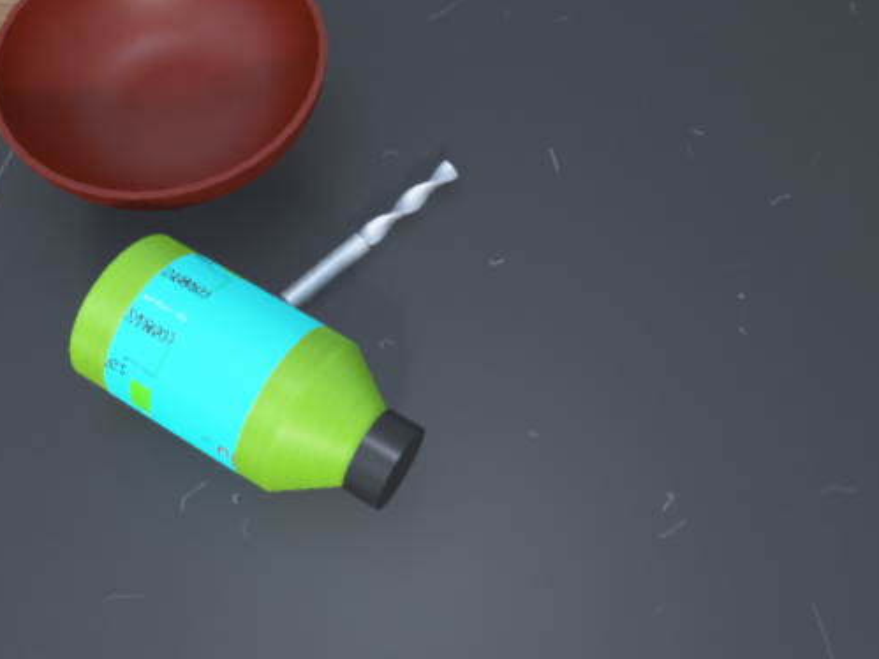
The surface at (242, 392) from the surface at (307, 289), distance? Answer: ~3 inches
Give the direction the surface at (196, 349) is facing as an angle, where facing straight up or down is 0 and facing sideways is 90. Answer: ~15 deg
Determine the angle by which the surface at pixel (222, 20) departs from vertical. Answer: ~49 deg
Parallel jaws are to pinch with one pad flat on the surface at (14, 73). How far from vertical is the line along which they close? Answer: ~69 deg
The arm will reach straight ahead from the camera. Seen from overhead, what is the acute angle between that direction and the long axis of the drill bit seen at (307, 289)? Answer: ~44 deg
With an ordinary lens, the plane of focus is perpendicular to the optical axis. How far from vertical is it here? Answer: ~66 deg
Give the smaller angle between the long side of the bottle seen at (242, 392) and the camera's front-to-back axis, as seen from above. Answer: ~61 deg
